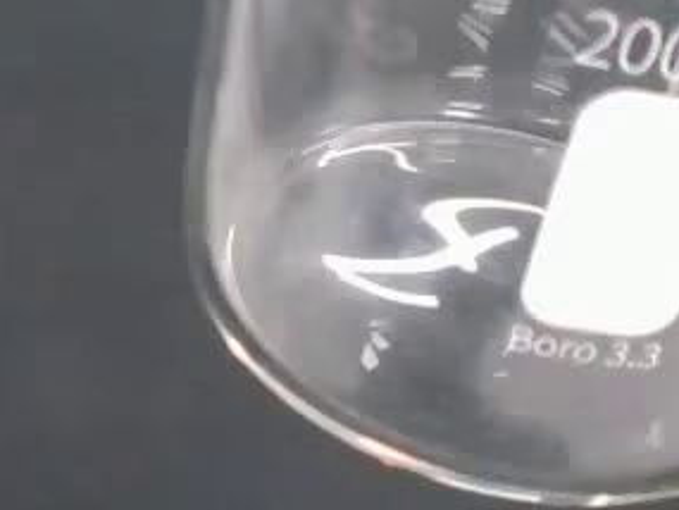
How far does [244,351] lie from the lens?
28.0cm

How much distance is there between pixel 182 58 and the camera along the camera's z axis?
341 mm

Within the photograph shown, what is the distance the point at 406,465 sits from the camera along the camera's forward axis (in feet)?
0.876

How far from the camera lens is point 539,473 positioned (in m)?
0.265

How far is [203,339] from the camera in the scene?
28.2 cm
